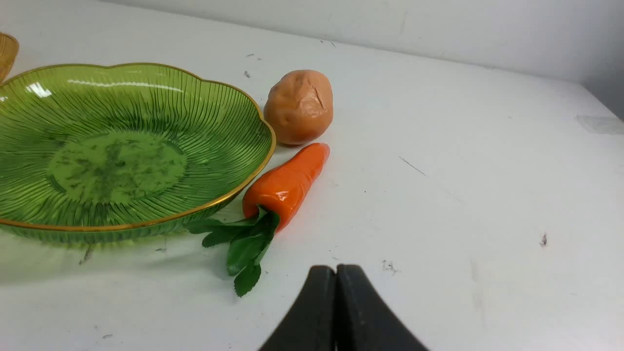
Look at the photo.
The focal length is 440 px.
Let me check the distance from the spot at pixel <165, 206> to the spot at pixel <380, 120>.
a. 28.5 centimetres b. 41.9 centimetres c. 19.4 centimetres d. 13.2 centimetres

a

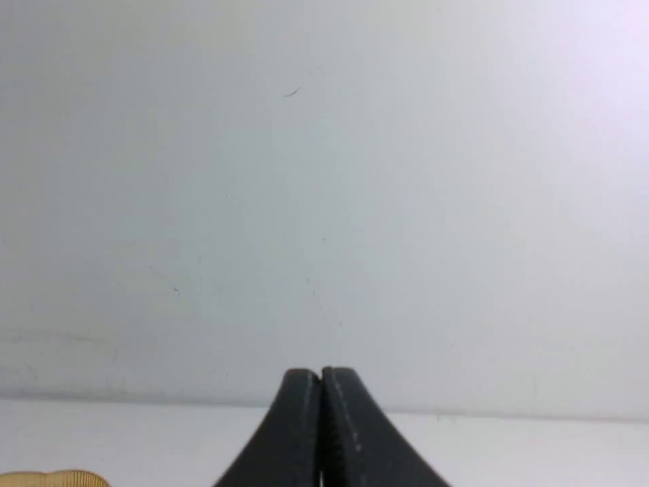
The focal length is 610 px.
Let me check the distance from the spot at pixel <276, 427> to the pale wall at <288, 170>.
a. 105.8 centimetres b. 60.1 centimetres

b

